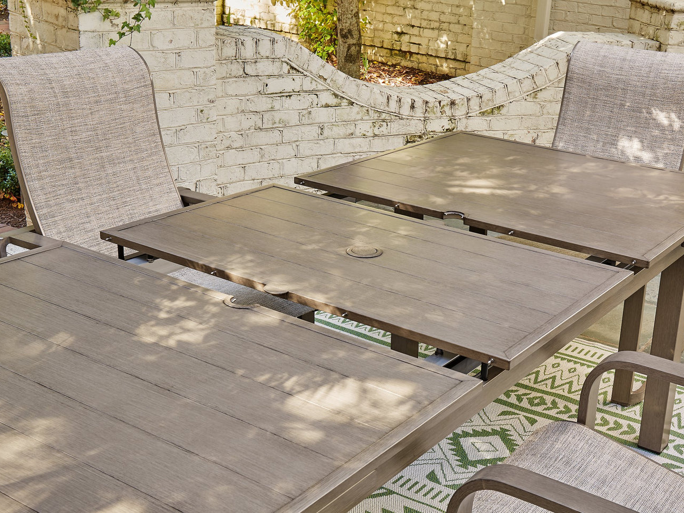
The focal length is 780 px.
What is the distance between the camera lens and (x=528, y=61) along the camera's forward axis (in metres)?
5.41

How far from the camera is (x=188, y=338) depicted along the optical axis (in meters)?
1.63

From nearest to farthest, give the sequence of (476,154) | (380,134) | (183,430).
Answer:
(183,430) → (476,154) → (380,134)

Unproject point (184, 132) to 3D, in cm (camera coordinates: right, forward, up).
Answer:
(-81, 401, 64)

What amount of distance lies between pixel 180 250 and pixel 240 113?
7.95ft

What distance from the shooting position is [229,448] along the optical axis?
126 cm

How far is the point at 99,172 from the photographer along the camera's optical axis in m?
2.72

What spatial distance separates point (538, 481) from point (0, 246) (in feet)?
5.61

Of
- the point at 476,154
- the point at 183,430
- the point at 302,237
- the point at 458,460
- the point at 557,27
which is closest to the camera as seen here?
the point at 183,430

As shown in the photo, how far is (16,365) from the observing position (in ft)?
4.95

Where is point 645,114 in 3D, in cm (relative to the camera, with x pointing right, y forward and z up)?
(136, 348, 64)

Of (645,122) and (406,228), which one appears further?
(645,122)

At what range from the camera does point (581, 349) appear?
3.46 meters

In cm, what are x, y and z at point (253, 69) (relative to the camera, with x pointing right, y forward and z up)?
(-49, 435, 104)

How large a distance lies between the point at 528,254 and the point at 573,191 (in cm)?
74

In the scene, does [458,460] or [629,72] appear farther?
[629,72]

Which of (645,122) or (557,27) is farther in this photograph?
(557,27)

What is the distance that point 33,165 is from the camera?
2.54 metres

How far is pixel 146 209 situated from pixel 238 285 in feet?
1.55

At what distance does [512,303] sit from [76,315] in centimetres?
99

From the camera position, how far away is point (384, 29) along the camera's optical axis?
10.1 meters

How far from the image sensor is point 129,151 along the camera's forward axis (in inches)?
110

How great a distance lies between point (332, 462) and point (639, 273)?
4.44 ft
